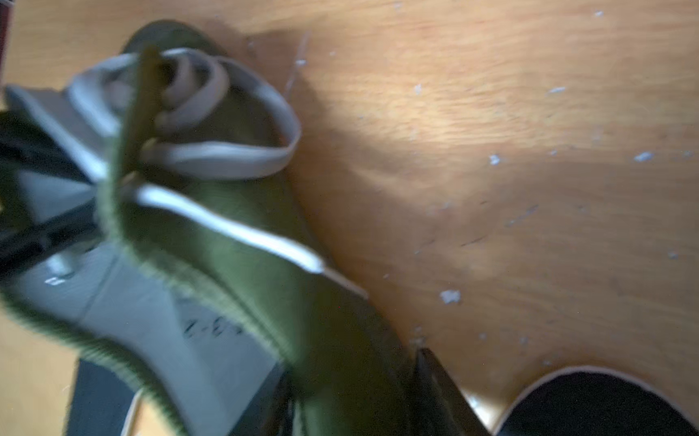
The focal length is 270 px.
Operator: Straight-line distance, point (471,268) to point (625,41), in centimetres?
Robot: roughly 9.4 centimetres
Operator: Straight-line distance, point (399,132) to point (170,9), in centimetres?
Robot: roughly 20.7 centimetres
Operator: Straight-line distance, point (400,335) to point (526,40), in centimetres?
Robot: roughly 12.7 centimetres
